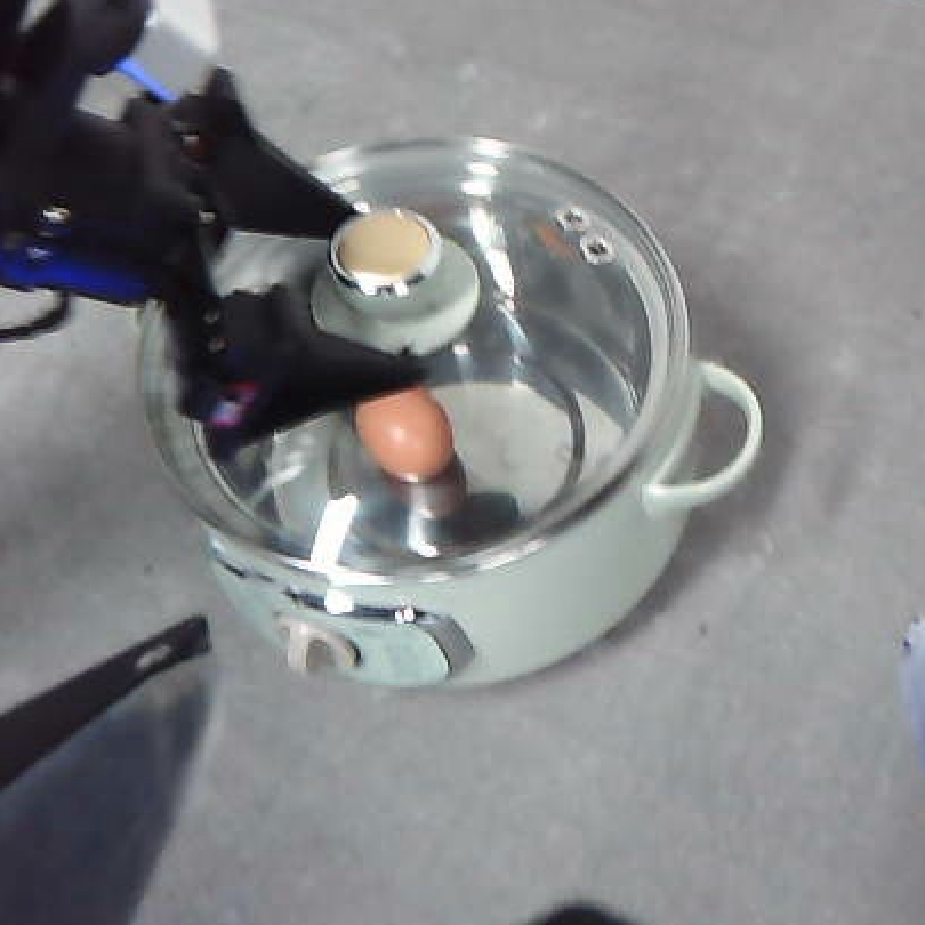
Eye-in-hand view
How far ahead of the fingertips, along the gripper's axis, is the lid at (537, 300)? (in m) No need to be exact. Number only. 0.39
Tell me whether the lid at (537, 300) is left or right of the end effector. left
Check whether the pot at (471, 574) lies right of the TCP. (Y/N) N
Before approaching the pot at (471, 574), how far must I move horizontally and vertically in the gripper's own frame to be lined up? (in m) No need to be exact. left: 0.03; down: 0.12
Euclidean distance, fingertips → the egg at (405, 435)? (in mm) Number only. 333
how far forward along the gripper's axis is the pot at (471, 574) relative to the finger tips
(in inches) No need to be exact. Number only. 9
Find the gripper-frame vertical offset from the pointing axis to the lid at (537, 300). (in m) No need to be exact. down: 0.05
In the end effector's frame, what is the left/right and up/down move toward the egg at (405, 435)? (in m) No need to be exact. left: 0.07; down: 0.09
